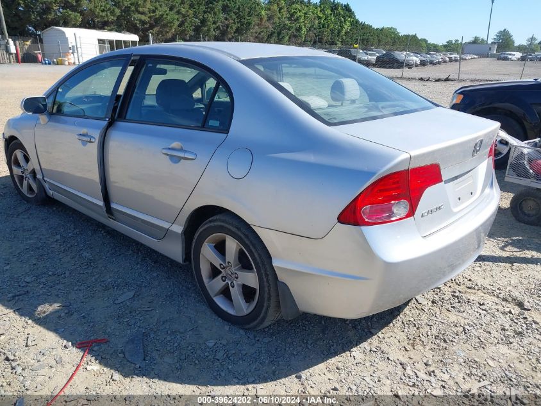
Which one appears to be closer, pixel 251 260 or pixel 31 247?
pixel 251 260

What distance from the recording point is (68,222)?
14.3 ft

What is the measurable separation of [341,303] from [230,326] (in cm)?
87

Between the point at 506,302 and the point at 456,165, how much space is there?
133 centimetres

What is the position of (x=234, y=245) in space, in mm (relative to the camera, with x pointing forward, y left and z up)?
(2604, 215, -260)

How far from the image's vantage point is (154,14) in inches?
1965

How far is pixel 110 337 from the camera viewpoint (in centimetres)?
270

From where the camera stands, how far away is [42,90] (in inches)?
657

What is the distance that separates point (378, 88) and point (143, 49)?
1.81 m

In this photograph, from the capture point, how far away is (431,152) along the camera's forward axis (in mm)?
2152

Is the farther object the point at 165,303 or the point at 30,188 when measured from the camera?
the point at 30,188

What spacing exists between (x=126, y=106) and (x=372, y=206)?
2.15 metres

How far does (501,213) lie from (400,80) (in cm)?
2040

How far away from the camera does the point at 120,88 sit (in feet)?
11.0

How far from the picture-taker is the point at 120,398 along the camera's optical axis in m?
2.25

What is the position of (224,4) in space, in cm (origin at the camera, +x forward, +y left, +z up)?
(5701, 607, 2630)

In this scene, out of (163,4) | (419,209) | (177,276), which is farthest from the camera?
(163,4)

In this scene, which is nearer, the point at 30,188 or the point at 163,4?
the point at 30,188

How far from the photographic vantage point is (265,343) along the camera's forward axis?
2664mm

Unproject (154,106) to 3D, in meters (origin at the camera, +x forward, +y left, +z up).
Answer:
(3.15, 0.85, 0.71)

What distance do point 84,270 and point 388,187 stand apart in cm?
257

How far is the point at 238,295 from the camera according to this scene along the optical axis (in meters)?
2.71

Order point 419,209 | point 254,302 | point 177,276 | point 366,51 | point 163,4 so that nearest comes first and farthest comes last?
point 419,209
point 254,302
point 177,276
point 366,51
point 163,4
